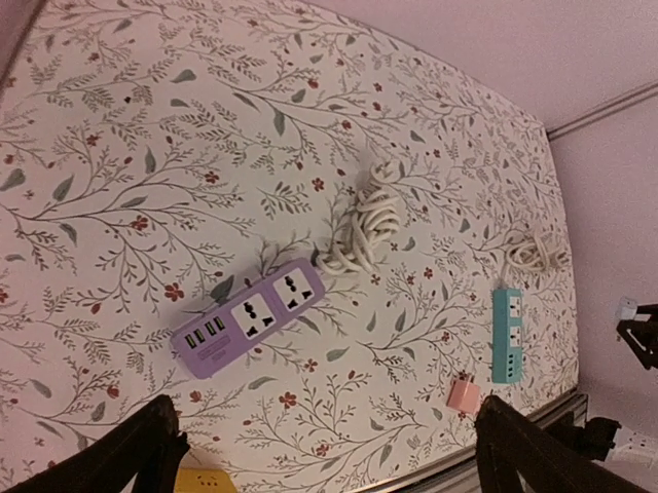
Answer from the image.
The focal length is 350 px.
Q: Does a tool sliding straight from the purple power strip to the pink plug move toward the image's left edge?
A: no
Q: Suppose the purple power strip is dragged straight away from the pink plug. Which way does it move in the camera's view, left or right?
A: left
